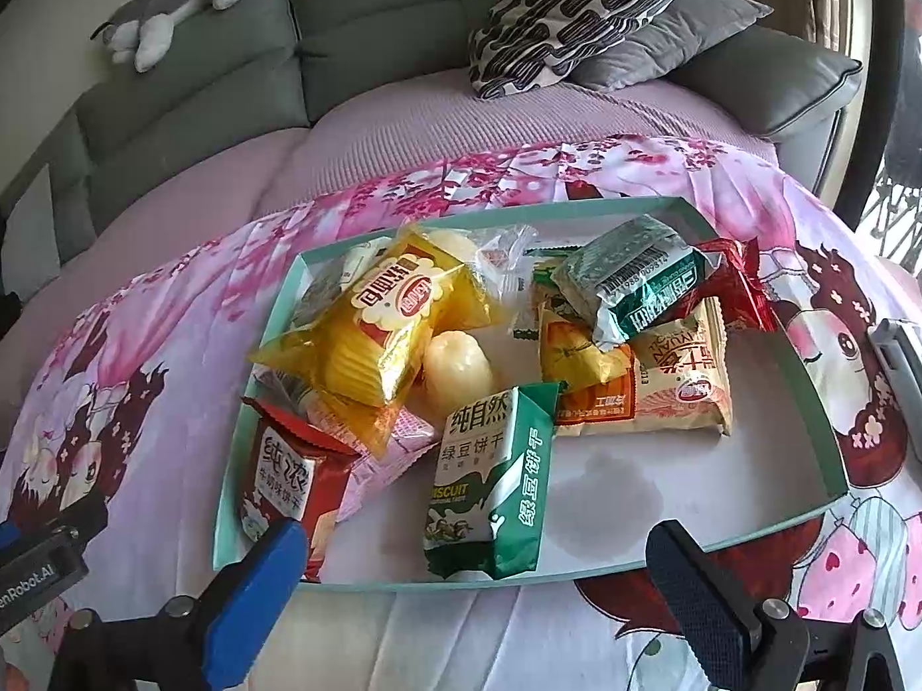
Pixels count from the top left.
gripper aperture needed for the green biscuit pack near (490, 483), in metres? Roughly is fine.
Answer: I'd put it at 0.05 metres.
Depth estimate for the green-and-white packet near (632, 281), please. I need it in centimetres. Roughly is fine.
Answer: Close to 16 centimetres.
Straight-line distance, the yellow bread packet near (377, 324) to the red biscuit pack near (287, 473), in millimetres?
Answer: My estimate is 68 millimetres.
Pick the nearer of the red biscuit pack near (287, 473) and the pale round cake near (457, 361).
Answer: The red biscuit pack is the nearer one.
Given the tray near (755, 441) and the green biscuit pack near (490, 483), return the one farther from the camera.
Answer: That would be the tray.
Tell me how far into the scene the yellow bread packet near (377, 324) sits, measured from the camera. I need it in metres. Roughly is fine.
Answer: Estimated at 0.15 metres.
